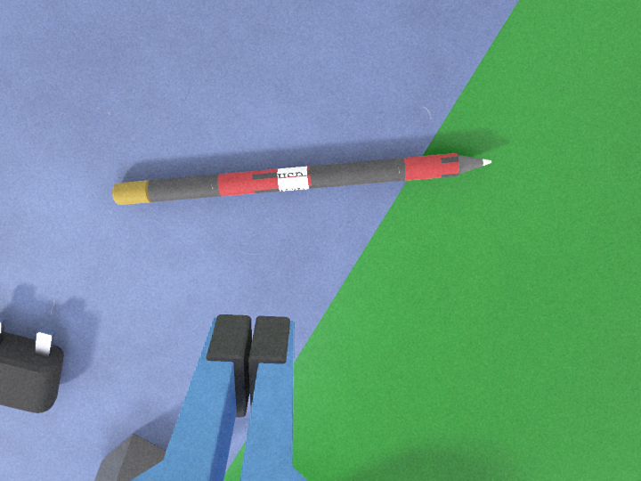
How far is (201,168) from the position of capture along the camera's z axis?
0.736 ft

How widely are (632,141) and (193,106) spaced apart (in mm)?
163

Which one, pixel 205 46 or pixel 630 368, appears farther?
pixel 630 368

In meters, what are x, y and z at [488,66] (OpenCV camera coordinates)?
(0.058, -0.060, 0.201)

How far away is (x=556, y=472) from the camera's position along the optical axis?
325 millimetres

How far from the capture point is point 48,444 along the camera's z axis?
1.049ft

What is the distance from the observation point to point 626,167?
0.221m

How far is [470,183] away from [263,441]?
0.149m

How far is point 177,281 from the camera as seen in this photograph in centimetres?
25.5

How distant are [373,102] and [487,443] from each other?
0.666 ft

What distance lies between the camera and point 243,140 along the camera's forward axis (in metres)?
0.217

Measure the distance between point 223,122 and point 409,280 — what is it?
0.342 feet

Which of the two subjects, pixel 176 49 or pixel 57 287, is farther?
pixel 57 287

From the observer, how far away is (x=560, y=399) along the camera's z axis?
293 mm

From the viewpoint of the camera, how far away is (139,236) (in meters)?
0.242

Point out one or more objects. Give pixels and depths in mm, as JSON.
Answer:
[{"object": "pen", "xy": [295, 178], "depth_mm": 217}, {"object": "charger", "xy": [29, 370], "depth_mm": 263}]

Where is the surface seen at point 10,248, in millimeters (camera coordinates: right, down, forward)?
(-133, 4, 247)

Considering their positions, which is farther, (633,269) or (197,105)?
(633,269)
